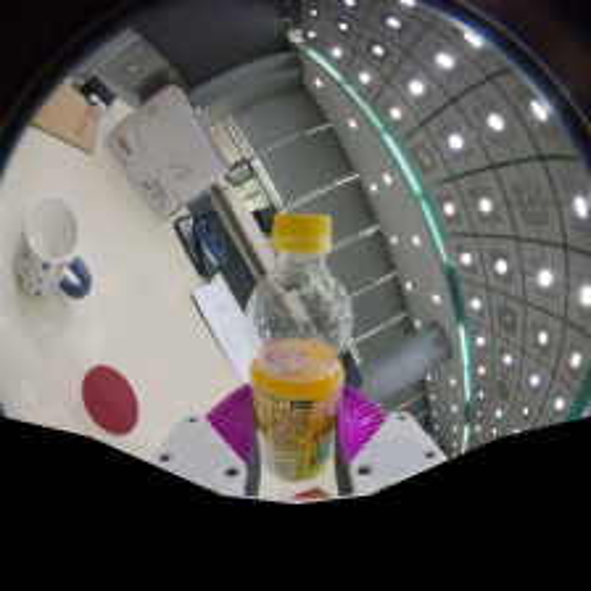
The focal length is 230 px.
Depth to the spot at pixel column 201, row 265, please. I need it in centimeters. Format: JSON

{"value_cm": 63.1}

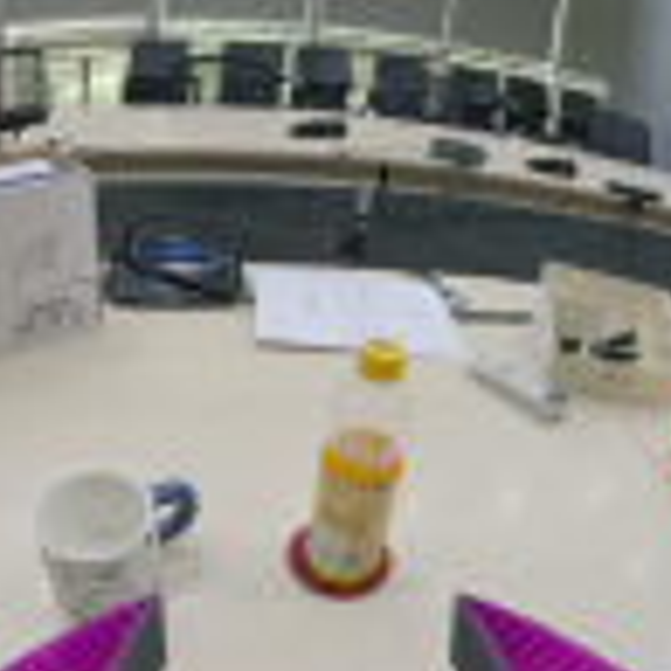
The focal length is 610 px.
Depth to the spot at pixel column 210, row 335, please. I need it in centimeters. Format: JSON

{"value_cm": 80.7}

